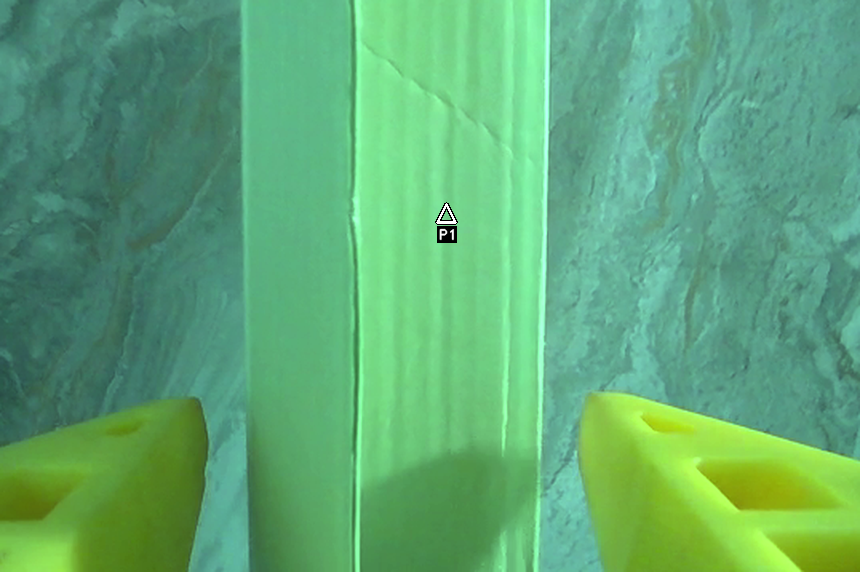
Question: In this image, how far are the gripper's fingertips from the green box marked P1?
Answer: 3.4 centimetres

